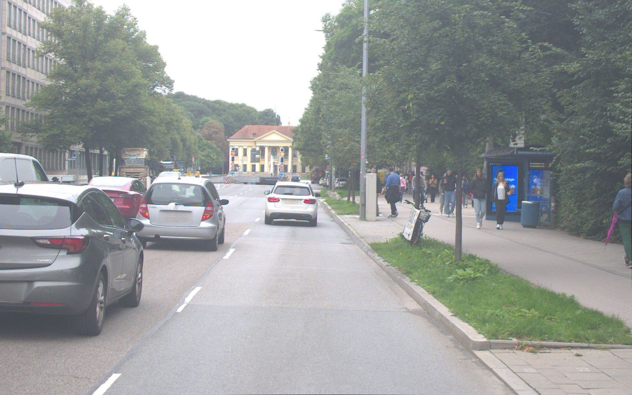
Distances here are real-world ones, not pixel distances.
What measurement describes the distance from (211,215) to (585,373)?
14.7 metres

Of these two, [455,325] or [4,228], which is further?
[455,325]

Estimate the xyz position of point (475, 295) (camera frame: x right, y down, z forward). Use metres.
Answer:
(2.12, 1.34, 14.83)

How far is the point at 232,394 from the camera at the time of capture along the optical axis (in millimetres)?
8178

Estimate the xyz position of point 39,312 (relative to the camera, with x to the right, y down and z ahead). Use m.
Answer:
(-2.34, 1.01, 9.62)

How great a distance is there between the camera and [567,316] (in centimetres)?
1241

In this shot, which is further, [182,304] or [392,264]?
[392,264]

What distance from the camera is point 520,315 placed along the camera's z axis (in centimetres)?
1274

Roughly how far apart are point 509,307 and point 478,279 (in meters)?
3.09

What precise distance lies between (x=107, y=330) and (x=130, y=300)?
4.78 feet

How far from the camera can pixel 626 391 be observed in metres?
8.20

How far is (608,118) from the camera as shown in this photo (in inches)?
1116

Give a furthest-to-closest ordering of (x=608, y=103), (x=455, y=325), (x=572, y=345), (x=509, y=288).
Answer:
(x=608, y=103) → (x=509, y=288) → (x=455, y=325) → (x=572, y=345)

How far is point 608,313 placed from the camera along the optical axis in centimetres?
1244

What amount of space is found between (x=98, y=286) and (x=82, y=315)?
387 millimetres

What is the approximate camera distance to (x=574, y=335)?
10.9 m

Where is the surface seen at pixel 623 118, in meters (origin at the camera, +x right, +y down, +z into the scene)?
(7.75, -1.88, 28.20)

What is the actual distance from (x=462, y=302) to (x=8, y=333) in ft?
19.0

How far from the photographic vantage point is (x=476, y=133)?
18642mm

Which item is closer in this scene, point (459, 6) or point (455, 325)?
point (455, 325)

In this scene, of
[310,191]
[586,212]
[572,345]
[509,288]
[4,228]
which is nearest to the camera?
[4,228]

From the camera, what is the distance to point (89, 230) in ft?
33.4

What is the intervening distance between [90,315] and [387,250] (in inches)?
593
